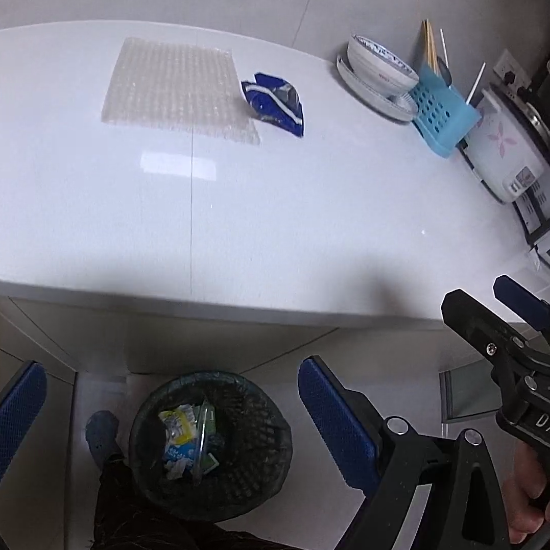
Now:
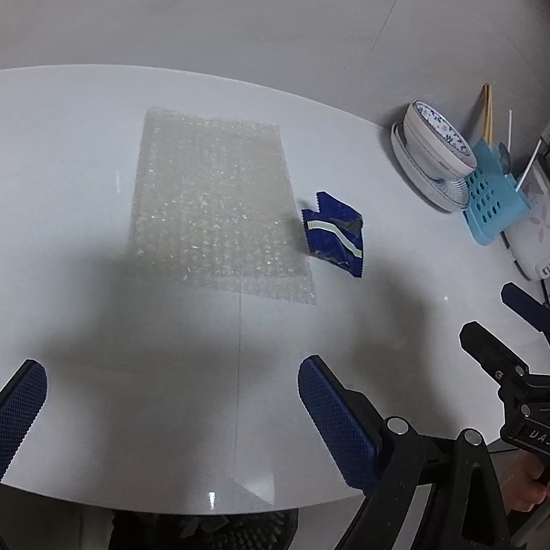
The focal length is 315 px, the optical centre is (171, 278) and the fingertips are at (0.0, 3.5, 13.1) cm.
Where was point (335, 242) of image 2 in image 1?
[272, 103]
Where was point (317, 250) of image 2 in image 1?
[259, 112]
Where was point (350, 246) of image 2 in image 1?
[289, 114]
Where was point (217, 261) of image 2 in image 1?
[174, 116]
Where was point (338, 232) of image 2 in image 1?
[274, 96]
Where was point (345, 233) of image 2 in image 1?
[284, 102]
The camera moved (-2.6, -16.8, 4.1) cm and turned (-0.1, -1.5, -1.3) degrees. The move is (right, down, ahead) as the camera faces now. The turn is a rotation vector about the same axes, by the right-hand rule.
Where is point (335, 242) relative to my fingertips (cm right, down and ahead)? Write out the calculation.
Match in image 1: (272, 103)
Lens distortion: too large to triangulate
Estimated depth ≈ 26.8 cm
Right of the camera ≈ 15.5 cm
Down from the camera ≈ -3.3 cm
From the fingertips = (right, down, depth) − fingertips = (15.5, -3.3, 26.8) − (0.0, 3.5, 13.1) = (15.5, -6.8, 13.7) cm
Between the fingers? no
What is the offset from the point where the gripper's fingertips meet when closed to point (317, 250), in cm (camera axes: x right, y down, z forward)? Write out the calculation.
Match in image 1: (259, 112)
Lens distortion: too large to triangulate
Estimated depth ≈ 27.3 cm
Right of the camera ≈ 13.8 cm
Down from the camera ≈ -2.5 cm
From the fingertips = (right, down, depth) − fingertips = (13.8, -2.5, 27.3) − (0.0, 3.5, 13.1) = (13.8, -6.0, 14.2) cm
Between the fingers? no
